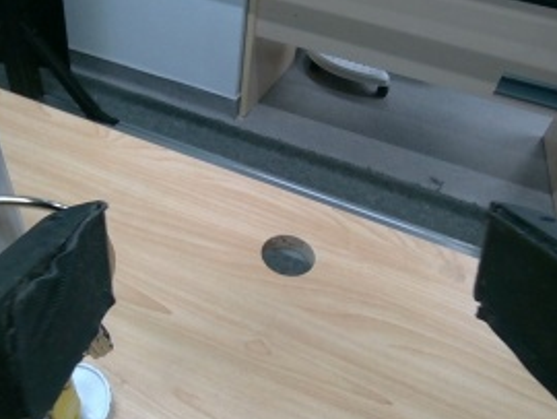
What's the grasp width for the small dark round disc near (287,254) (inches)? 1.9
